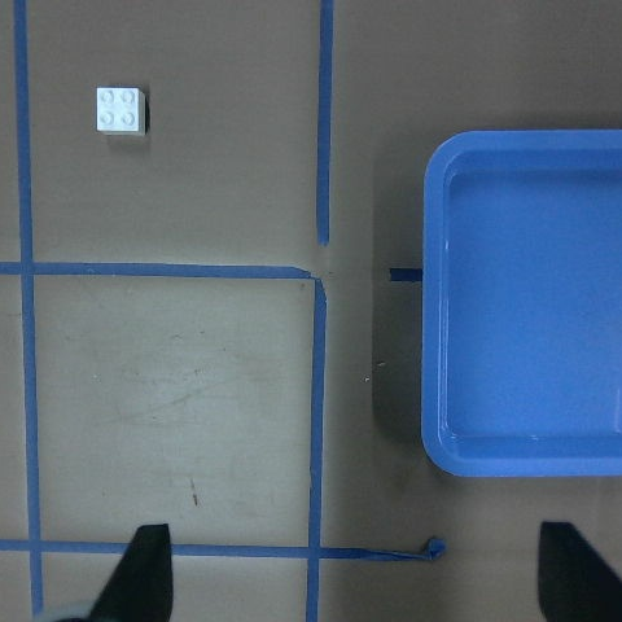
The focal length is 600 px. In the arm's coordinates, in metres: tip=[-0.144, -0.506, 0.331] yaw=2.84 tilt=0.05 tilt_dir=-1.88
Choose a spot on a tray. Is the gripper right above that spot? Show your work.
Tray: at (437, 325)
Where the gripper would land: (330, 355)
Offset right in the image ≈ 0.083 m
Offset up in the image ≈ 0.027 m
Image right, in the arm's axes = (cos(yaw), sin(yaw)) = (cos(2.84), sin(2.84)) = (-0.955, 0.297)
Image up, in the arm's axes = (-sin(yaw), cos(yaw)) = (-0.297, -0.955)
Move = offset right × image right + offset up × image up = 0.083 × (-0.955, 0.297) + 0.027 × (-0.297, -0.955) = (-0.087, -0.001) m
Target = tip + move = (-0.144, -0.506) + (-0.087, -0.001) = (-0.231, -0.507) m
Distance to move = √((-0.087)² + (-0.001)²) = 0.087 m
Lined up (within 0.02 m)? 0.087 ≥ 0.02, so no
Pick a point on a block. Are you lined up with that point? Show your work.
Block: at (121, 109)
Where the gripper would land: (330, 355)
Offset right in the image ≈ -0.159 m
Offset up in the image ≈ 0.198 m
Image right, in the arm's axes = (cos(yaw), sin(yaw)) = (cos(2.84), sin(2.84)) = (-0.955, 0.297)
Image up, in the arm's axes = (-sin(yaw), cos(yaw)) = (-0.297, -0.955)
Move = offset right × image right + offset up × image up = -0.159 × (-0.955, 0.297) + 0.198 × (-0.297, -0.955) = (0.093, -0.236) m
Target = tip + move = (-0.144, -0.506) + (0.093, -0.236) = (-0.051, -0.742) m
Distance to move = √(0.093² + (-0.236)²) = 0.254 m
Lined up (within 0.02 m)? 0.254 ≥ 0.02, so no
